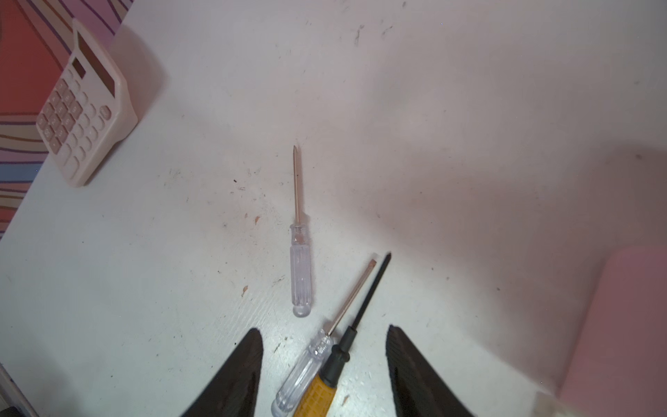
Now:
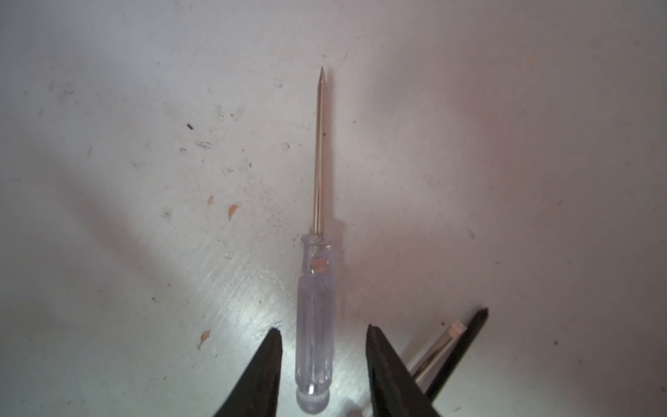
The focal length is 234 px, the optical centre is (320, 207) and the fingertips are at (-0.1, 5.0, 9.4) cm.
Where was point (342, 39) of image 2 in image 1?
[304, 130]
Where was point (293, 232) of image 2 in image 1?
[287, 226]
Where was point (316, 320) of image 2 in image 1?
[300, 267]
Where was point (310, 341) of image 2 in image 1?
[298, 278]
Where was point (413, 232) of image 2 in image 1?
[347, 217]
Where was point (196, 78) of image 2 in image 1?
[237, 157]
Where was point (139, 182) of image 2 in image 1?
[211, 211]
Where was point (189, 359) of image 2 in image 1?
[237, 303]
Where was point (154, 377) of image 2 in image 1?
[218, 316]
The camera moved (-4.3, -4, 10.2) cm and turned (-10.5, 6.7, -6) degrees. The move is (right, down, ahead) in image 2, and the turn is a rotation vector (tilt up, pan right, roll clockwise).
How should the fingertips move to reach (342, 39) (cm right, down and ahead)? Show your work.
Same point in image 1: (304, 130)
Lens distortion: small
With the camera's turn undone = (304, 130) rotated by (10.5, -6.7, 6) degrees = (285, 74)
Disparity in x = 285 − 342 = -57 px
Pixels from centre = 285 − 320 = -35 px
Depth = (focal length × move right − pixels from centre × move ahead) ÷ disparity = (234 × (-4.3) − (-35) × 10.2) ÷ (-57) = (-1006.2 − (-357)) ÷ (-57) = -649.2 ÷ (-57) = 11.4 cm
Right of the camera ≈ 1.1 cm
Down from the camera ≈ -7.7 cm
Offset = (right, down, depth) − fingertips = (1.1, -7.7, 11.4) − (-0.1, 5.0, 9.4) = (1.2, -12.7, 2.0) cm
Would the fingertips close on that exact spot? no
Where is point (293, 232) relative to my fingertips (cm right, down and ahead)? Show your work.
Same point in image 1: (287, 226)
Lens distortion: small
With the camera's turn undone = (287, 226) rotated by (10.5, -6.7, 6) degrees = (259, 178)
Disparity in y = 178 − 232 = -54 px
Pixels from centre = 178 − 207 = -29 px
Depth = (focal length × move down − pixels from centre × move ahead) ÷ disparity = (234 × (-4) − (-29) × 10.2) ÷ (-54) = (-936 − (-295.8)) ÷ (-54) = -640.2 ÷ (-54) = 11.9 cm
Right of the camera = (x − centre x) × depth ÷ focal length = (293 − 320) × 11.9 ÷ 234 = -1.4 cm
Down from the camera = (y − centre y) × depth ÷ focal length = (232 − 207) × 11.9 ÷ 234 = 1.3 cm
Offset = (right, down, depth) − fingertips = (-1.4, 1.3, 11.9) − (-0.1, 5.0, 9.4) = (-1.3, -3.7, 2.5) cm
Would the fingertips close on that exact spot? no
